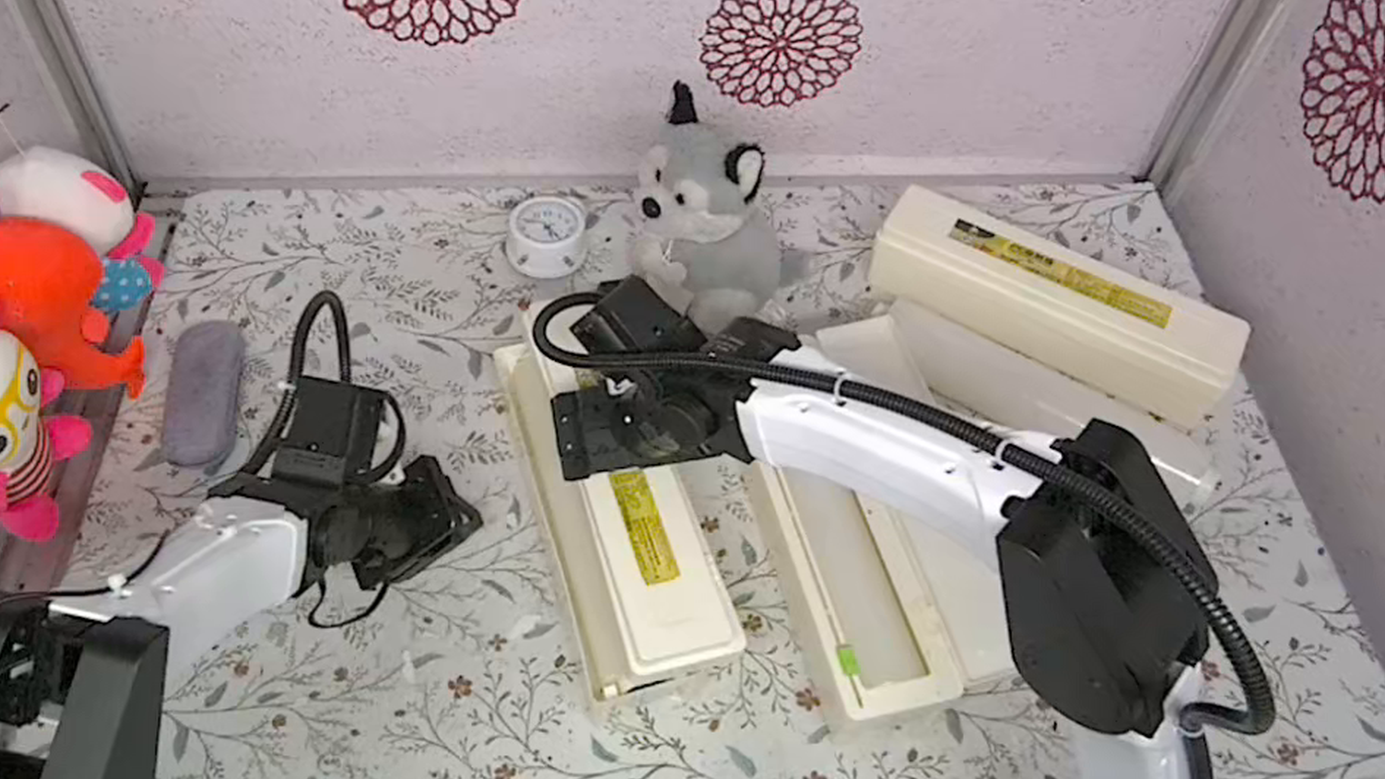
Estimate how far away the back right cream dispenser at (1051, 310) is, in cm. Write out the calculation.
Actual size ≈ 11.7 cm
Edges: (1028, 367), (1074, 254)
Size in pixels = √((1074 - 1028)² + (367 - 254)²) = 122 px
Focal length ≈ 1090 px
Distance = focal length × actual size / size in pixels = 1090 × 11.7 / 122 = 104.5 cm
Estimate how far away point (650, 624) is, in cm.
80.0
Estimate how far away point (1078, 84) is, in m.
1.188
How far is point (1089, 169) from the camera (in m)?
1.278
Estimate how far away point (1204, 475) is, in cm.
94.2
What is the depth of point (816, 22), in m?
1.136
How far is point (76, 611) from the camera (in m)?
0.492
